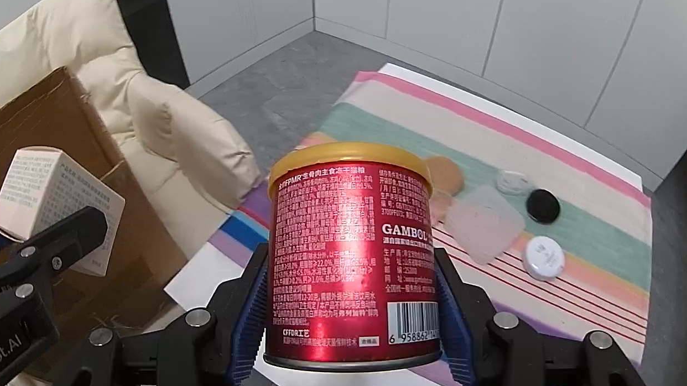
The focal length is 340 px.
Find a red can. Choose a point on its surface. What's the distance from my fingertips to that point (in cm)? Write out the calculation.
Where the fingertips would meet: at (350, 258), depth ≈ 12.9 cm
Red can: at (353, 302), depth ≈ 7.8 cm
Forward = object depth − fingertip depth = 7.8 − 12.9 = -5.1 cm
Right of the fingertips ≈ 0.0 cm
Down from the fingertips ≈ -0.3 cm
Distance = √(forward² + right² + down²) = √((-5.1)² + 0.0² + (-0.3)²) = 5.1 cm
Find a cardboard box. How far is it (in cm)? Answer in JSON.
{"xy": [56, 115], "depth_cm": 37.2}
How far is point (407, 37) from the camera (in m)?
1.396
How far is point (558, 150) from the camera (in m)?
0.492
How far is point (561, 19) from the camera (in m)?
0.926
